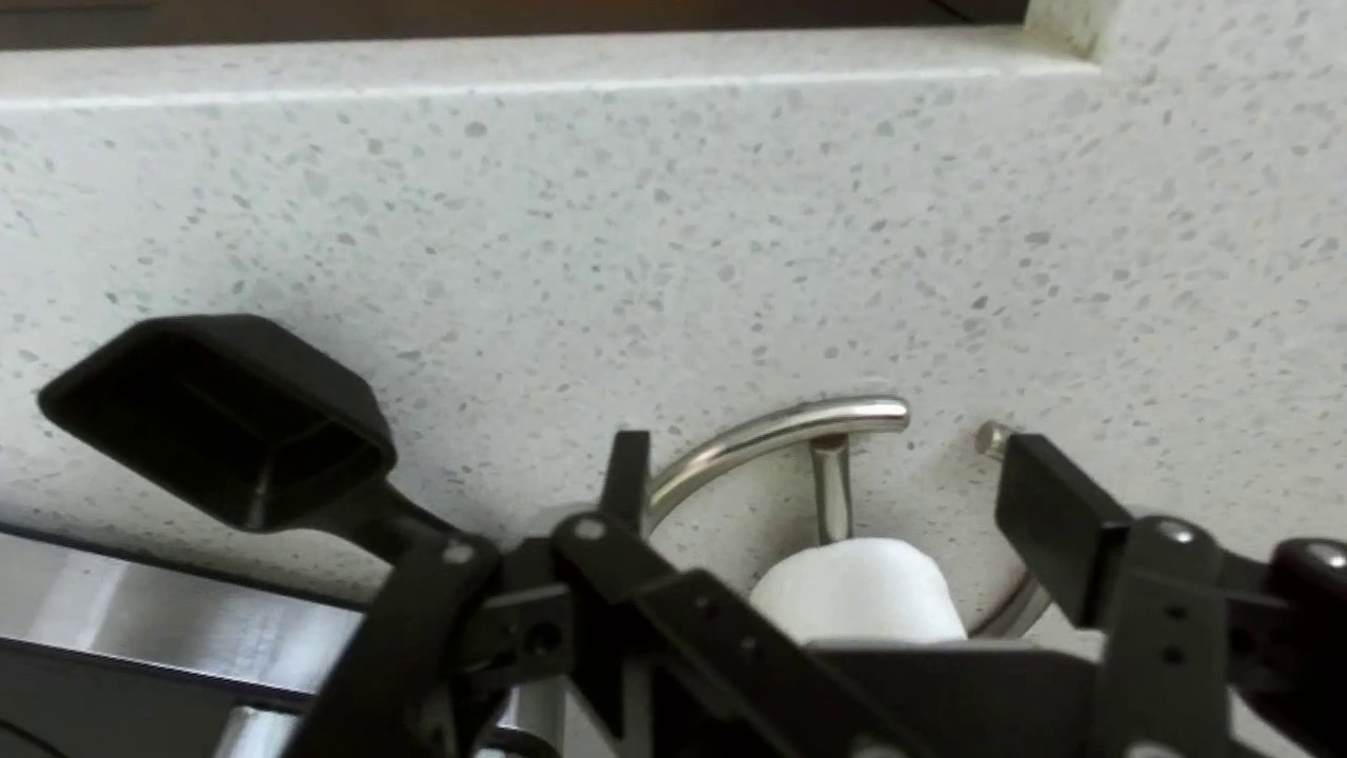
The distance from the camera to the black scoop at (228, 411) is 17.4cm.
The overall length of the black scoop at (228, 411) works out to 7.4cm.
